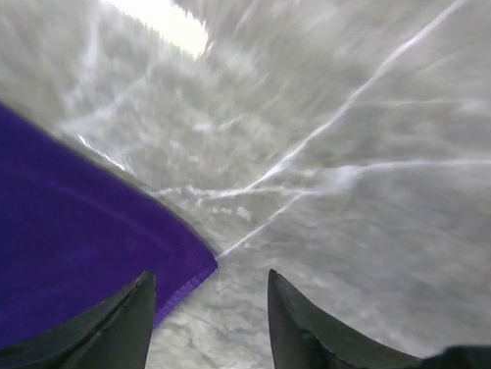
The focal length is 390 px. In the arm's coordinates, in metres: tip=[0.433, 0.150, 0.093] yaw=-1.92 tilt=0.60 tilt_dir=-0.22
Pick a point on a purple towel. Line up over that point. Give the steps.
Purple towel: at (23, 235)
Going straight down, the gripper lands at: (225, 231)
Error right in the image ≈ -0.117 m
Error up in the image ≈ -0.004 m
Image right, in the arm's axes = (cos(yaw), sin(yaw)) = (cos(-1.92), sin(-1.92)) = (-0.342, -0.940)
Image up, in the arm's axes = (-sin(yaw), cos(yaw)) = (0.940, -0.342)
Move = error right × image right + error up × image up = -0.117 × (-0.342, -0.940) + (-0.004) × (0.940, -0.342) = (0.036, 0.111) m
Goal = tip + move = (0.433, 0.150) + (0.036, 0.111) = (0.469, 0.261) m
Distance to move = √(0.036² + 0.111²) = 0.117 m
Lined up already (within 0.02 m)? 0.117 ≥ 0.02, so no
